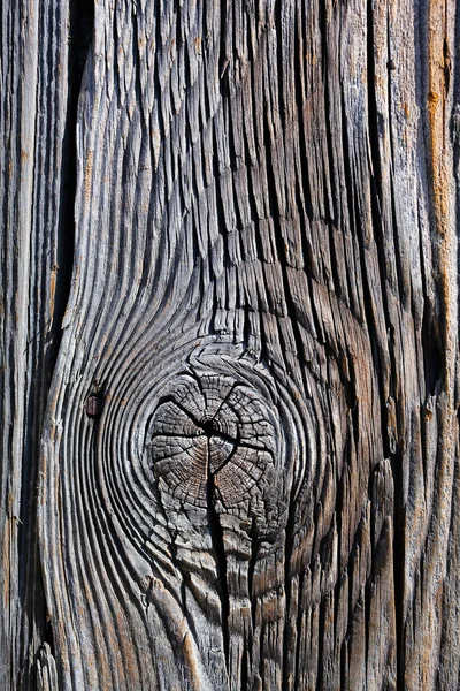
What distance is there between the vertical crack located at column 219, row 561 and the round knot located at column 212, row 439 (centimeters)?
About 3.7cm
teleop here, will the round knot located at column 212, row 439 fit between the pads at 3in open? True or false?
True
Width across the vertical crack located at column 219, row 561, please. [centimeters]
About 0.3cm
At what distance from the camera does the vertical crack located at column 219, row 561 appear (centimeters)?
About 34.6cm
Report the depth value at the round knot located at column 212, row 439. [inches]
About 13.6in
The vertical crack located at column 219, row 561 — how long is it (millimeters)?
About 73mm
